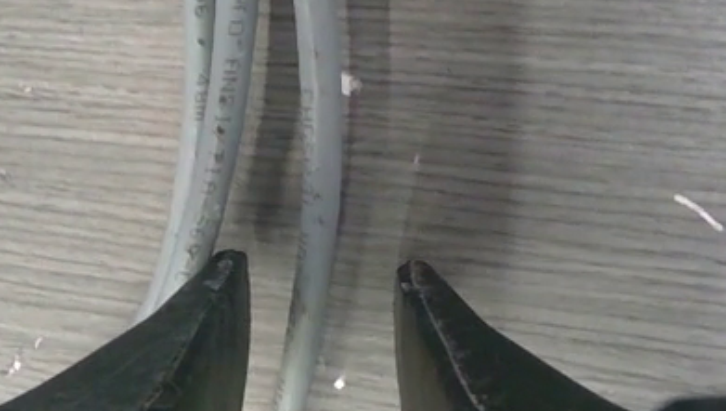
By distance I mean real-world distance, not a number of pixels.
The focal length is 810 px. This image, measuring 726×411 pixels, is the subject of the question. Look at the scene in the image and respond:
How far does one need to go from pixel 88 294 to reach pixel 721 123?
12.6 cm

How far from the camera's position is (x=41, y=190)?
0.525 ft

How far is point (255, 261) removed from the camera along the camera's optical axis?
0.156m

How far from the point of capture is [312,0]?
12.6cm

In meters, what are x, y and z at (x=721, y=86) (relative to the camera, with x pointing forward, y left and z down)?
(0.124, -0.055, -0.018)

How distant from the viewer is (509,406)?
8.0cm

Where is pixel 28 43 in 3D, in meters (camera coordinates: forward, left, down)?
(0.146, 0.062, -0.030)

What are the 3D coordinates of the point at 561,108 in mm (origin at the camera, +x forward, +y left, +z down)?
(131, -32, -16)

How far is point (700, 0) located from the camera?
0.391 feet

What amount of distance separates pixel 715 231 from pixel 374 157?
58 mm

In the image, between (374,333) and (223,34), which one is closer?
(223,34)

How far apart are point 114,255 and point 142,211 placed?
13mm

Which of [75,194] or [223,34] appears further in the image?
[75,194]

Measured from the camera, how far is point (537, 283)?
5.72 inches

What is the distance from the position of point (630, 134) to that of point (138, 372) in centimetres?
8.5

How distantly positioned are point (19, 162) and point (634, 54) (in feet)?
0.382

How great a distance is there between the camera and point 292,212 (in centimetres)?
15.0

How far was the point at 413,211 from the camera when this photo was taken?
0.144 metres

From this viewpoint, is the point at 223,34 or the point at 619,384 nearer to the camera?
the point at 223,34

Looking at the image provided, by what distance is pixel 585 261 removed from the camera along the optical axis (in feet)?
0.464
